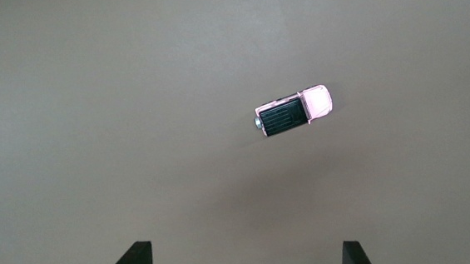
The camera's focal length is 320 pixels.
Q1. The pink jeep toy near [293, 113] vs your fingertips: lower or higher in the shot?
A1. higher

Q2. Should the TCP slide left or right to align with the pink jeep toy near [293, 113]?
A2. right

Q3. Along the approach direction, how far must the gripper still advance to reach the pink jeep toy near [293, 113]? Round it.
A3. approx. 37 cm

